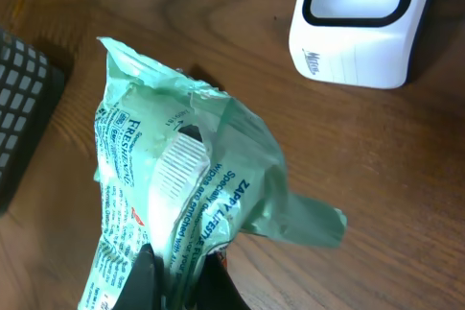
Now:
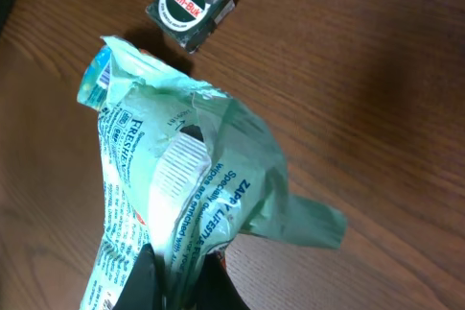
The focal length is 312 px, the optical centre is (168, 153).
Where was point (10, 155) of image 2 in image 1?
[47, 220]
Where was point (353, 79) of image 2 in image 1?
[309, 162]
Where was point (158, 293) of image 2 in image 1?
on the gripper
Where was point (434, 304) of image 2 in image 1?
out of view
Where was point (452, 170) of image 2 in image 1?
[396, 247]
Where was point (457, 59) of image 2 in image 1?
[391, 147]
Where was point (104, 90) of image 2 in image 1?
hidden
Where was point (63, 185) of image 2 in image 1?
[85, 247]
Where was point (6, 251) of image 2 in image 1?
[38, 305]
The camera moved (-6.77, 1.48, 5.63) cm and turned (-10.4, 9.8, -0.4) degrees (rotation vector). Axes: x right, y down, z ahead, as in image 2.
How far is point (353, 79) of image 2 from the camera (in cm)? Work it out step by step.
Same point in image 1: (309, 162)
Lens distortion: small
With the camera's turn undone = (309, 162) rotated by (10.4, -9.8, 0.4) degrees = (250, 107)
Shift in x = 250 − 353 = -103 px
Pixels from centre = 250 − 168 = 82 px
Depth = (focal length × move right − pixels from centre × move ahead) / shift = (312 × (-6.77) − 82 × 5.63) / (-103) = (-2112.24 − 461.66) / (-103) = -2573.9 / (-103) = 25.0 cm
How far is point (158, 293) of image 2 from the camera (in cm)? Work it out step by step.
Same point in image 1: it moves with the camera, so can't triangulate
Depth by eye ≈ 6.5 cm
